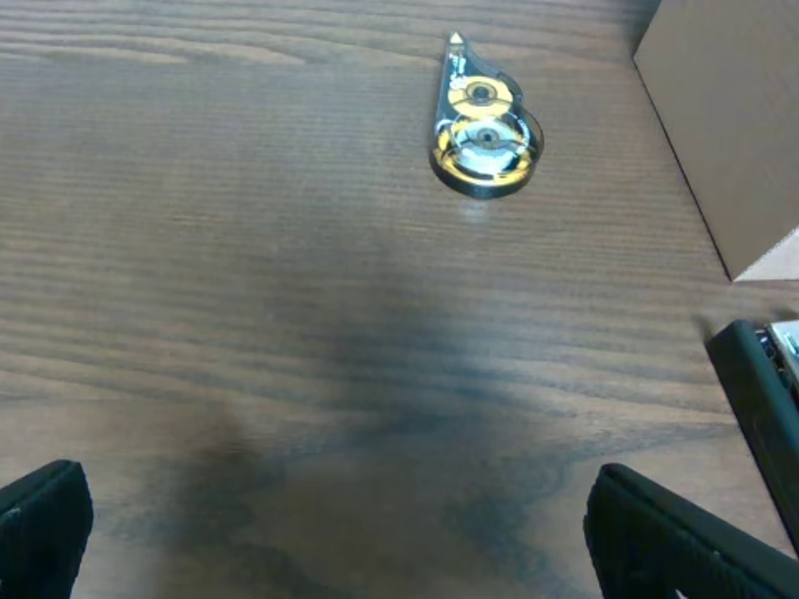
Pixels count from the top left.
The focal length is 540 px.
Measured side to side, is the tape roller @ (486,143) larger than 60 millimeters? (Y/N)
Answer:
N.
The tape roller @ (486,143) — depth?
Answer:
228 millimeters.
